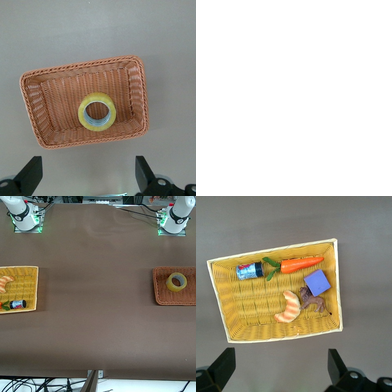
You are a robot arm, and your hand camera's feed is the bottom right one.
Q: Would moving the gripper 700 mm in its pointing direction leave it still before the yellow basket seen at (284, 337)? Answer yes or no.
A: No
